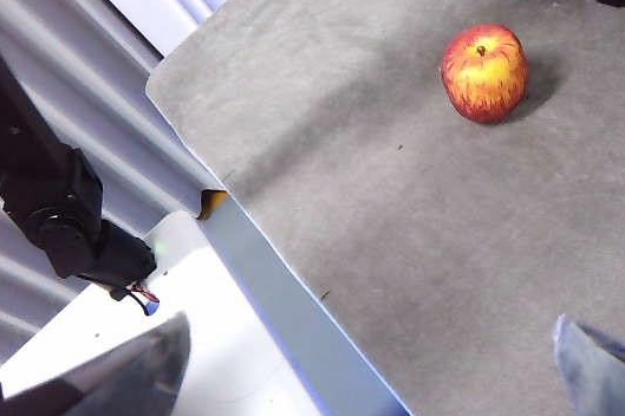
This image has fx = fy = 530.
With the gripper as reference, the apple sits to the right.
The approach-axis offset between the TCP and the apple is 32 centimeters.
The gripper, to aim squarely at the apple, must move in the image up.
